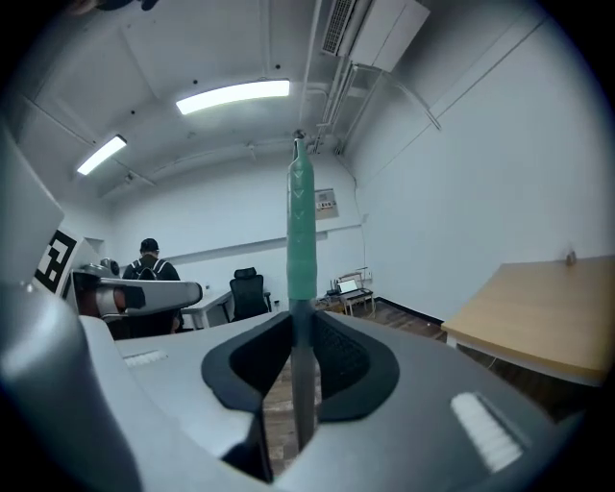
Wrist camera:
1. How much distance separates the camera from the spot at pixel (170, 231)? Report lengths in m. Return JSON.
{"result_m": 2.11}
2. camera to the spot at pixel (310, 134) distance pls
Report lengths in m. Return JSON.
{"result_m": 2.17}
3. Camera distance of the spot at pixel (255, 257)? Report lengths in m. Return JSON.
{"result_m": 2.32}
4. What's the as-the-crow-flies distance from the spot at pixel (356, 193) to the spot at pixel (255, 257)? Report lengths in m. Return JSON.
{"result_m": 2.16}
